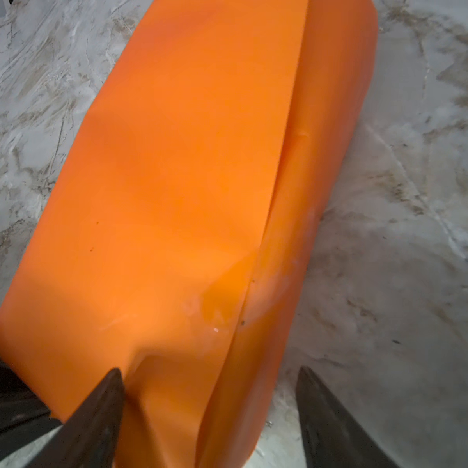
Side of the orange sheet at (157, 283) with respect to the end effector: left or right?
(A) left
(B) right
(A)
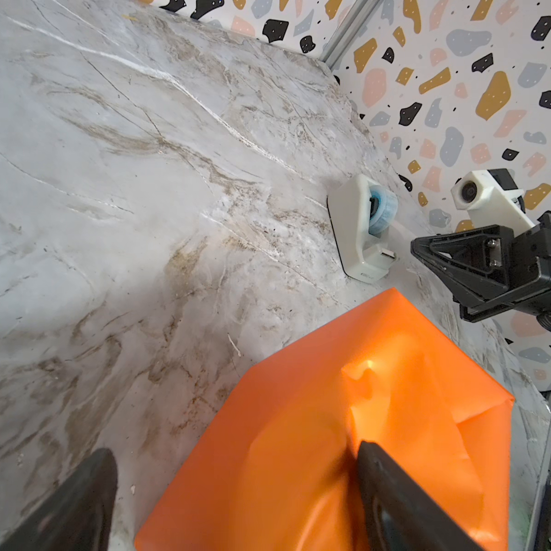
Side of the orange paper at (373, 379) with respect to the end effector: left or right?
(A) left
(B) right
(B)
